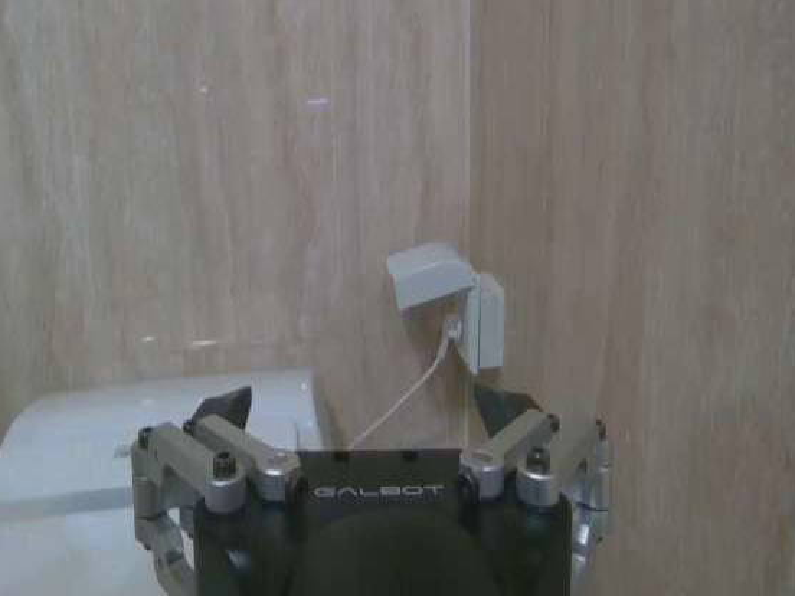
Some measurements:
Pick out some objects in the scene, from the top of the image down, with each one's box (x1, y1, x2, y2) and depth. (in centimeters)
- white electrical outlet box: [387, 243, 506, 374], 64.1 cm
- white power cord: [349, 315, 462, 451], 68.6 cm

